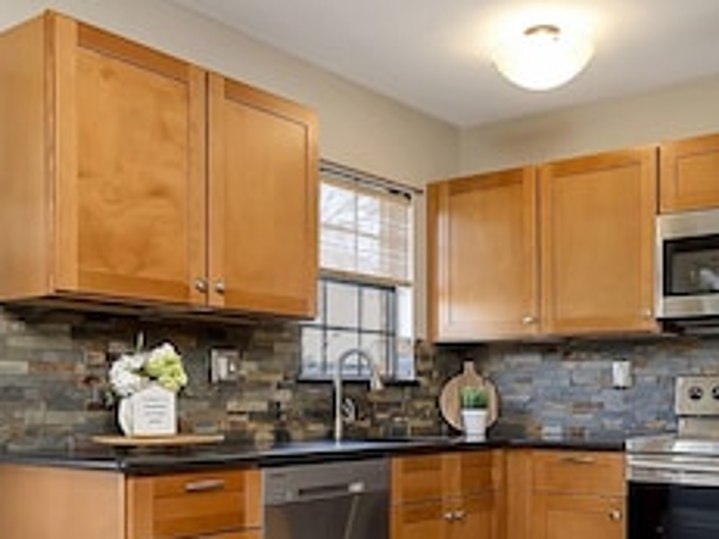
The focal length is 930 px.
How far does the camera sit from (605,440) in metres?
4.02

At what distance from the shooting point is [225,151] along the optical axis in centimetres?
323

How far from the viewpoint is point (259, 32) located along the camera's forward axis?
12.6 feet

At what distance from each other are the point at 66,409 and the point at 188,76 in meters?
1.15

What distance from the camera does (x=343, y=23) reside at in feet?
12.3

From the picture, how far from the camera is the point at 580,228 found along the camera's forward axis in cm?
419

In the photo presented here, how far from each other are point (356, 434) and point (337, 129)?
1.37 metres

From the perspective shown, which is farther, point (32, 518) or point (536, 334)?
point (536, 334)

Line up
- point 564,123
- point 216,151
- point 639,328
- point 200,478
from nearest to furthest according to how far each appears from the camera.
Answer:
point 200,478 < point 216,151 < point 639,328 < point 564,123

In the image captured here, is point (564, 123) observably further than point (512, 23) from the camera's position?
Yes

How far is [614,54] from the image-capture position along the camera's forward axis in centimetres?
399

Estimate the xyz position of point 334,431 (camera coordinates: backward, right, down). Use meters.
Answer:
(-4.05, -0.11, 0.72)

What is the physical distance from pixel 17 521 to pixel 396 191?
2.56 metres

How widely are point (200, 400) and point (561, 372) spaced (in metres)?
1.92

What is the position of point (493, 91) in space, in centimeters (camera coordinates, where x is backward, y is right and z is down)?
(-451, 63, -82)

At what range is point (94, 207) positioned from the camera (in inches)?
109

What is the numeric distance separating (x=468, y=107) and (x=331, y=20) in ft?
4.10

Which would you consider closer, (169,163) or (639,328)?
(169,163)

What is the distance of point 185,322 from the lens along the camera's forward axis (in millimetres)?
3428

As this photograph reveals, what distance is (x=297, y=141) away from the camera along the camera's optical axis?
3.54 meters

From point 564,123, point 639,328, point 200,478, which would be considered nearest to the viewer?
point 200,478

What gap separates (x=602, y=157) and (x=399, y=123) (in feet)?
3.37

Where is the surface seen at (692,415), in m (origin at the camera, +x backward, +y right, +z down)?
(-4.04, 1.47, 0.65)
